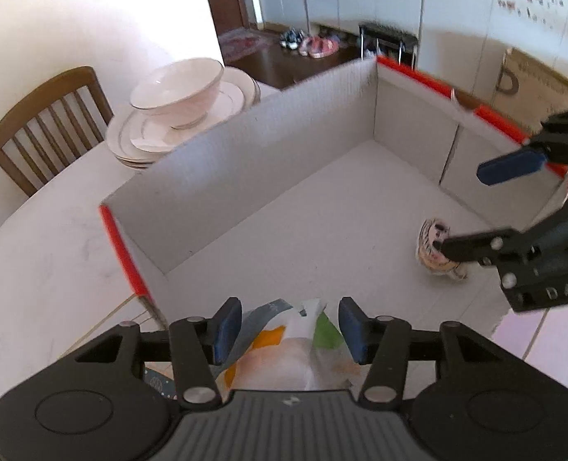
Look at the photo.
<question>Tell me if the surface at (195, 231) is nearer to the camera than 51 centimeters.</question>
<answer>yes</answer>
<question>Measure the straight-line distance from the surface at (170, 7) to the surface at (248, 357). Give it in centimetres.</question>
<answer>around 115.9 centimeters</answer>
<question>Report the depth value at the surface at (61, 75). Give it in centimetres.</question>
<answer>around 66.0 centimeters</answer>
<question>closer to camera: the surface at (534, 229) or the surface at (389, 175)?</question>
<answer>the surface at (534, 229)</answer>
<question>Which object has the greater depth, the surface at (248, 357) or the surface at (529, 198)?</question>
<answer>the surface at (529, 198)</answer>
<question>Please report the distance between the lens and the surface at (170, 7). Give it in centimetres.</question>
<answer>around 82.0 centimeters</answer>
<question>Let me check the distance from the surface at (195, 231) to the surface at (534, 229). Give it in centimetres.</question>
<answer>around 24.5 centimeters</answer>
<question>Estimate the true distance between the surface at (389, 175) and the surface at (529, 198). Give it in centimetres.</question>
<answer>around 14.9 centimeters</answer>
